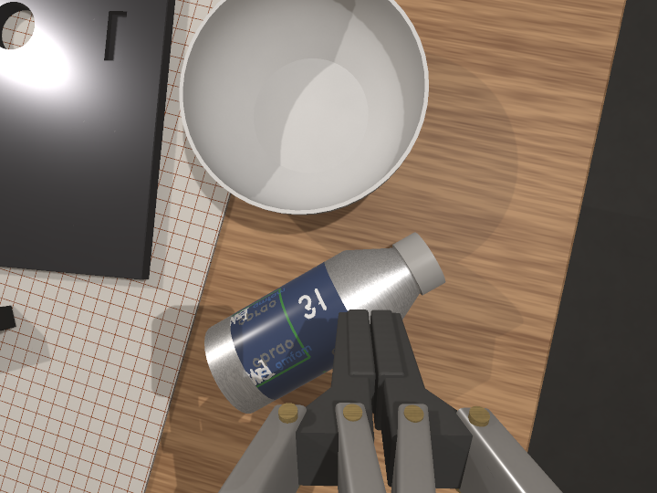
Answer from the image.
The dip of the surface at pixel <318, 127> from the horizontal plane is 0 degrees.
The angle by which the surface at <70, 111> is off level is 0 degrees.
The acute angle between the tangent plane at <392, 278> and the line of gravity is 63 degrees.
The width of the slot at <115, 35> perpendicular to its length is 0.01 metres.
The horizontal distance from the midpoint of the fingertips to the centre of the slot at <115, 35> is 0.22 metres.
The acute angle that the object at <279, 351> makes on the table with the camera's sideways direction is 30 degrees.
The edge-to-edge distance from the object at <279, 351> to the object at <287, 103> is 0.02 metres.
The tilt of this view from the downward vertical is 5 degrees.
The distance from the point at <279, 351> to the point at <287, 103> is 0.14 metres.
